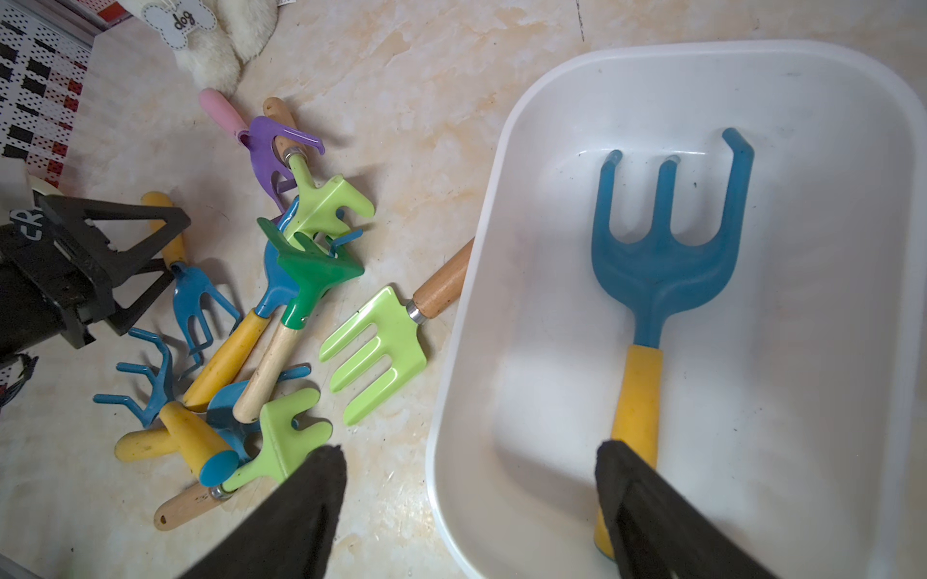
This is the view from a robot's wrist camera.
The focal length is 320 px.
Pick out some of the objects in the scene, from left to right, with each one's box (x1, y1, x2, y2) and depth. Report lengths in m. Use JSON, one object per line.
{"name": "blue garden fork", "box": [93, 328, 174, 428], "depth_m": 0.316}
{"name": "white plush toy", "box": [120, 0, 278, 96], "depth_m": 0.343}
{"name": "light green garden fork", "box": [154, 388, 333, 531], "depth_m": 0.241}
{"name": "purple garden fork", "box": [199, 88, 324, 214], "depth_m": 0.320}
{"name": "blue garden fork", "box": [206, 366, 310, 466], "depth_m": 0.278}
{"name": "light green garden fork", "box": [263, 97, 375, 249], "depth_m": 0.260}
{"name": "light green garden fork", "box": [320, 239, 473, 426], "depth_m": 0.248}
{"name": "white plastic bin", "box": [427, 41, 927, 578], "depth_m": 0.160}
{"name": "blue garden fork", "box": [591, 128, 754, 558], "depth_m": 0.180}

